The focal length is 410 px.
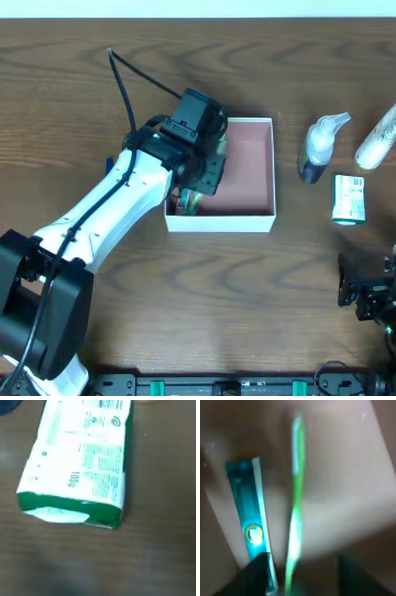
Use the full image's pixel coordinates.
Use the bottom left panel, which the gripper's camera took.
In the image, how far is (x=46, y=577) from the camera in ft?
0.720

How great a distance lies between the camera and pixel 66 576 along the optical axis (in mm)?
221

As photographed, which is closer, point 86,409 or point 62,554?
point 62,554

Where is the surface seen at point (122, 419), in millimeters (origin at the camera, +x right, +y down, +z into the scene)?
(13, -47, 246)

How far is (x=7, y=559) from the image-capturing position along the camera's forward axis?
0.731 feet

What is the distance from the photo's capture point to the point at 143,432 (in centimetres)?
27.7

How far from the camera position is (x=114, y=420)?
24.5cm

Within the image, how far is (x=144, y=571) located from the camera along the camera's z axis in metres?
0.226

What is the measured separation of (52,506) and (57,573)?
3.5 centimetres

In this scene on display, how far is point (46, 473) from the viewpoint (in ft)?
0.718

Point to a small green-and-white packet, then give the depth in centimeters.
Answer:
[78, 453], 22.9 centimeters

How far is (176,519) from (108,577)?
5.3 cm

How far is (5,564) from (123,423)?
106 mm

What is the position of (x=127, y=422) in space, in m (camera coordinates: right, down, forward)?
(0.016, -0.045, 0.247)

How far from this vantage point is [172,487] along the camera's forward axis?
0.255m
